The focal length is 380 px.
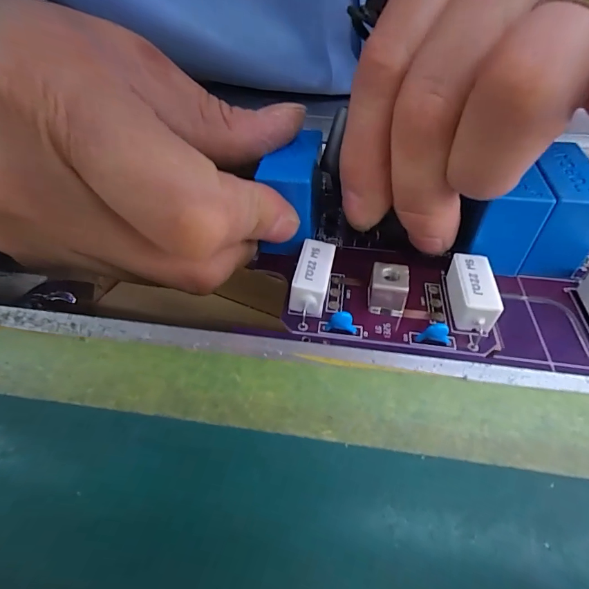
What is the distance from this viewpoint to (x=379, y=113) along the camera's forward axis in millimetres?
91

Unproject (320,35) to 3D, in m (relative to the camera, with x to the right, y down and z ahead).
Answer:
(0.011, -0.107, 0.159)

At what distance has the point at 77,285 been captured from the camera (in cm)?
22.7

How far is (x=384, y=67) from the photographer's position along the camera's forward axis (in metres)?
0.087

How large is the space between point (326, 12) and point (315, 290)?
0.397 ft

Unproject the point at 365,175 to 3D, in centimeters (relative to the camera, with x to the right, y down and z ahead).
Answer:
(1.9, -3.2, 10.2)

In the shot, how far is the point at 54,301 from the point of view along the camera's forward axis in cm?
21.4

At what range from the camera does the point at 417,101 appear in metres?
0.081

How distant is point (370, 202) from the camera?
107 millimetres

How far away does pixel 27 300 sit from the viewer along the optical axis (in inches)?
7.99

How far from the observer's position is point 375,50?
0.087 m

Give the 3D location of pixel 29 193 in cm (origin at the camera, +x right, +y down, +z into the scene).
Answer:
(-5.7, -2.2, 8.3)

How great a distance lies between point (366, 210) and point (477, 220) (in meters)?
0.031

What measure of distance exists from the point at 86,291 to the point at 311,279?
183 millimetres

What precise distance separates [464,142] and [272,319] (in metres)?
0.175

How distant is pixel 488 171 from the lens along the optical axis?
0.256ft

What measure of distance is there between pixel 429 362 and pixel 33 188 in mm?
95
